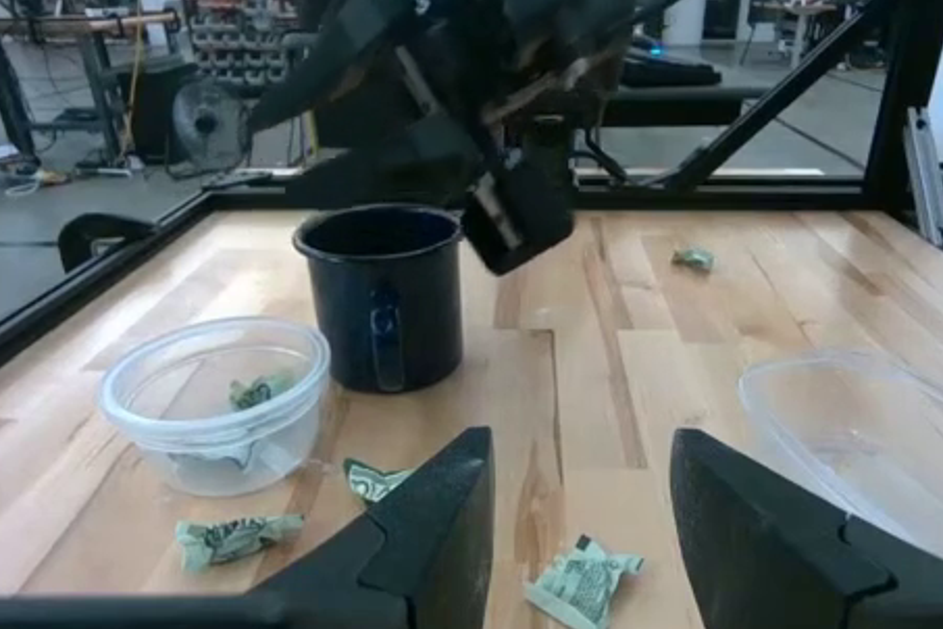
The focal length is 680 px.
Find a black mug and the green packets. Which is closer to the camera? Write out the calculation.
Black mug: at (384, 294), depth ≈ 38.9 cm
Green packets: at (581, 586), depth ≈ 28.0 cm
Depths: 28.0 < 38.9
Answer: green packets
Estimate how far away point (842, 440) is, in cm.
37.7
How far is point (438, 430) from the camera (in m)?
0.389
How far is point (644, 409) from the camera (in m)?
0.408
